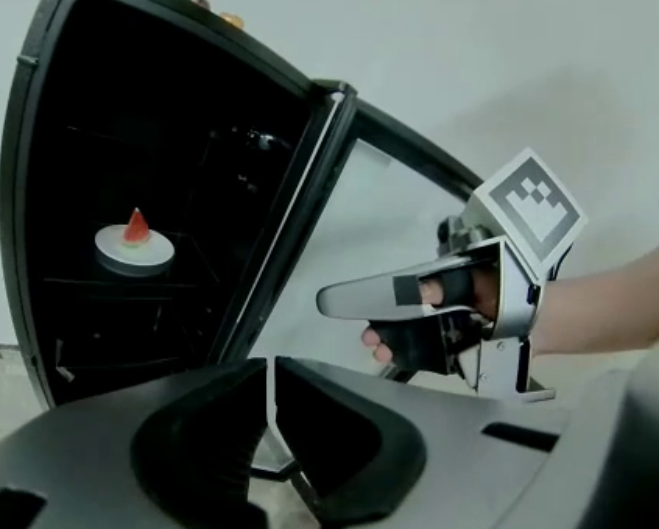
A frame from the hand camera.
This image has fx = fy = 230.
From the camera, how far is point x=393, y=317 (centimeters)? 15.6 cm
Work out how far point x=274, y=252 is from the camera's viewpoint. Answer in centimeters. 34.6 cm
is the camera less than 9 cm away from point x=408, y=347 nope
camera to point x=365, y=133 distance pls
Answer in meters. 0.320 m
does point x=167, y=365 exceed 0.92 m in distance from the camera nope
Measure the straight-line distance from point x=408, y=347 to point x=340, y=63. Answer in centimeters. 69.3 cm
